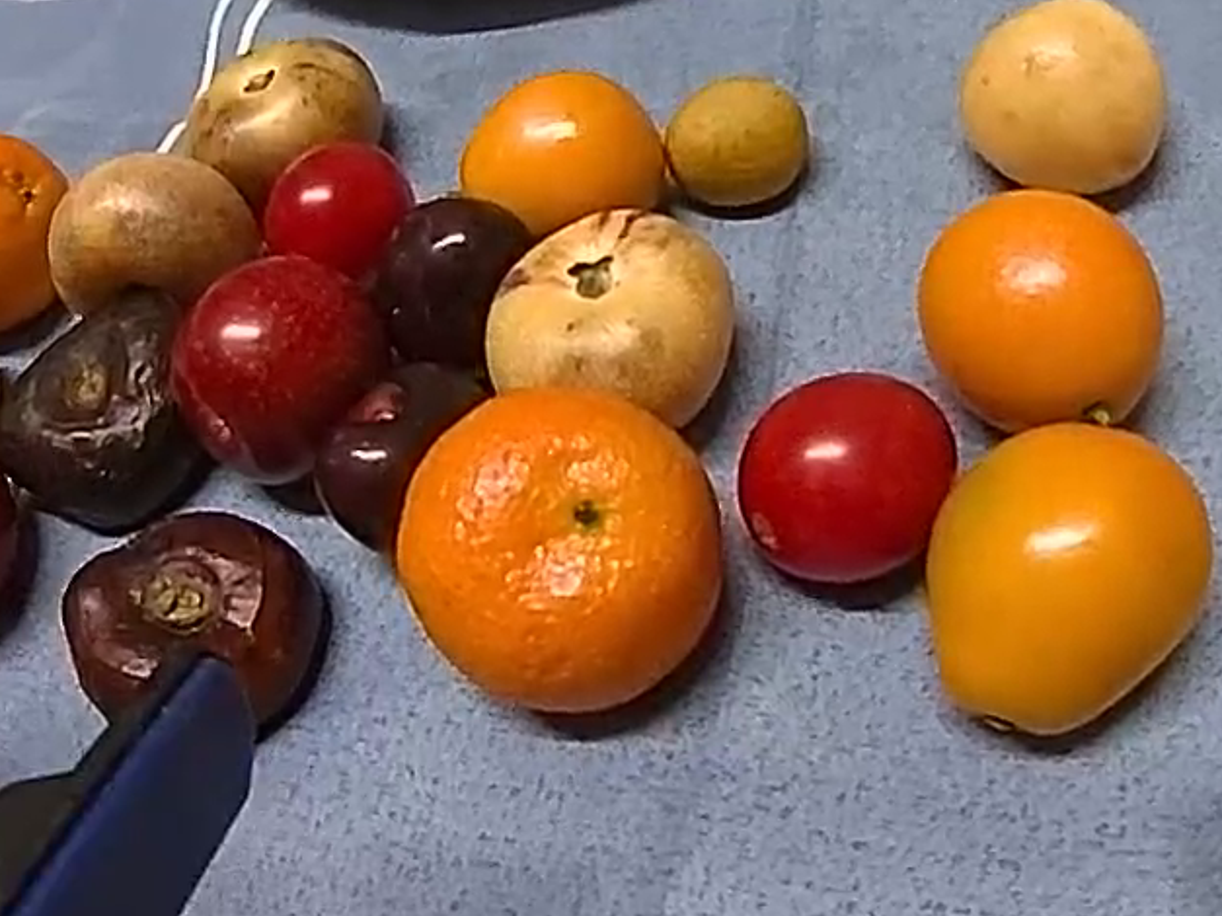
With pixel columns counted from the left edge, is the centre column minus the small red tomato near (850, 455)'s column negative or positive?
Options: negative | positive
negative
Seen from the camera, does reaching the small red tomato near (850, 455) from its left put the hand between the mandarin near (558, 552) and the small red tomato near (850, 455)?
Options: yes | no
yes
